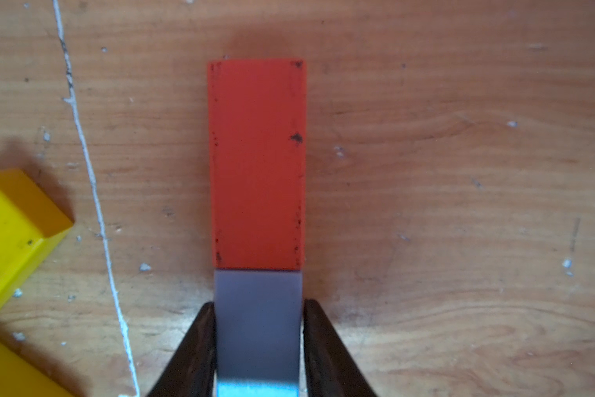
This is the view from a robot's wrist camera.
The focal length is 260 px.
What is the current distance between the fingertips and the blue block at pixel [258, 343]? Roughly 1.2 centimeters.
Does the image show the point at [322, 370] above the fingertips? No.
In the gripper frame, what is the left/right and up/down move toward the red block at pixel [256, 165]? Left 0.2 centimeters and up 5.3 centimeters.
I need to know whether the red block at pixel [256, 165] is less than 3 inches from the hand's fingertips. Yes.
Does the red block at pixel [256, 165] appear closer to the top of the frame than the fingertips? Yes.
